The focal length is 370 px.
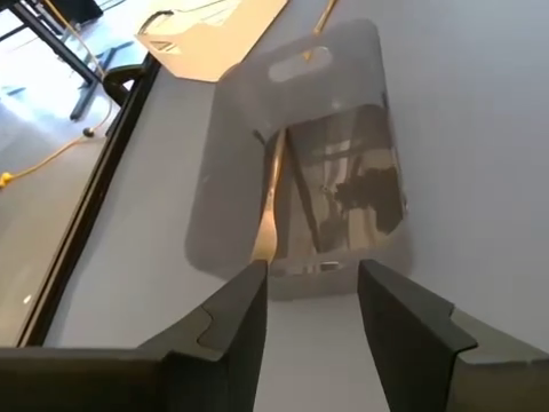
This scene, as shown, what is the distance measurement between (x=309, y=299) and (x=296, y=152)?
14.1 centimetres

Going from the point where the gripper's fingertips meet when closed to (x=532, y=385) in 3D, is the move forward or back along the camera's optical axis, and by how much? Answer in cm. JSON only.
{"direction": "back", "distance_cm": 6.6}

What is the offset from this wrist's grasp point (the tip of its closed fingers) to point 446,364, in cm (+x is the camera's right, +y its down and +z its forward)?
(1.8, 0.6, -4.9)

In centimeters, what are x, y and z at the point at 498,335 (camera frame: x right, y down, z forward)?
(3.9, 2.2, 6.3)

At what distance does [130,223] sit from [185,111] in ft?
0.524

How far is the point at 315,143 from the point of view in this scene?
13.45 inches

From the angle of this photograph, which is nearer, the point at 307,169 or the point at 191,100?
the point at 307,169

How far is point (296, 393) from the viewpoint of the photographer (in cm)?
23.5

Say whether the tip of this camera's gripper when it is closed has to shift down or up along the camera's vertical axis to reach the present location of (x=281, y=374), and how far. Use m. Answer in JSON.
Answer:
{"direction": "down", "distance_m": 0.093}

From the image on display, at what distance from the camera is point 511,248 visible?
225mm

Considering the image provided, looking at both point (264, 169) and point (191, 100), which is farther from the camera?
point (191, 100)

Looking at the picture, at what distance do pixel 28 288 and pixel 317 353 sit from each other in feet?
6.706

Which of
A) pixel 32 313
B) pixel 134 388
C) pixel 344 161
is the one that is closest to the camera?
pixel 134 388

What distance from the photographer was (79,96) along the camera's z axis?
9.098ft

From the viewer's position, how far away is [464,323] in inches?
2.65

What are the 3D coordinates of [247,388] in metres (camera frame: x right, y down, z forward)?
(-0.006, 0.037, 0.075)

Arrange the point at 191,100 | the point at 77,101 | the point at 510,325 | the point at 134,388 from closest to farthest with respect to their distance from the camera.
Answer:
the point at 134,388 < the point at 510,325 < the point at 191,100 < the point at 77,101

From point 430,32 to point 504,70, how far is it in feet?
0.292

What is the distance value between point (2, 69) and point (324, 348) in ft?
15.306

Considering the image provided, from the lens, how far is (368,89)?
317 mm

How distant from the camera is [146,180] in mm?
425

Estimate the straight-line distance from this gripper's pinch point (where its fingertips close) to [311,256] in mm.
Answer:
174

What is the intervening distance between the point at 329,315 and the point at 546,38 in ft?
0.915

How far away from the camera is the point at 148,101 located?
52.1 centimetres

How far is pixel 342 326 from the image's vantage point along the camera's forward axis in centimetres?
24.5

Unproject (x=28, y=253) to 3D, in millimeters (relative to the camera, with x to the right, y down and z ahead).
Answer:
(-1332, 257, 1992)
